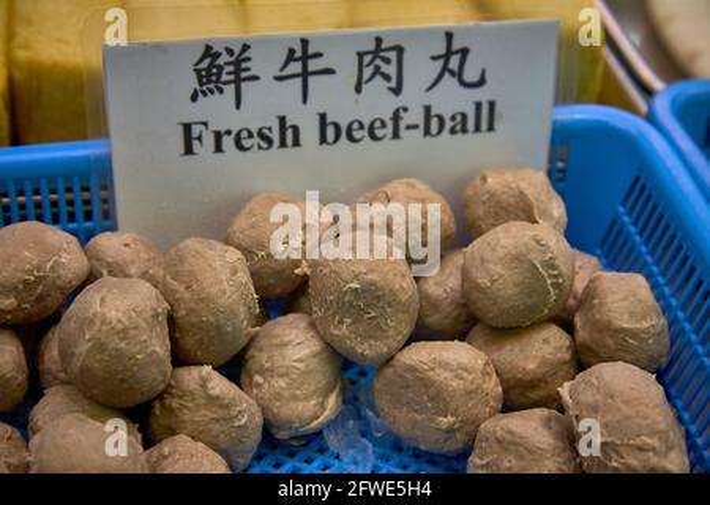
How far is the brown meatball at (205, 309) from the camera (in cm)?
33.5
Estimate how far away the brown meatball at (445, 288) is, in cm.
37.6
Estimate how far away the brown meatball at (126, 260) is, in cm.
36.0
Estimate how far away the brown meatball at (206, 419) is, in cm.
32.7
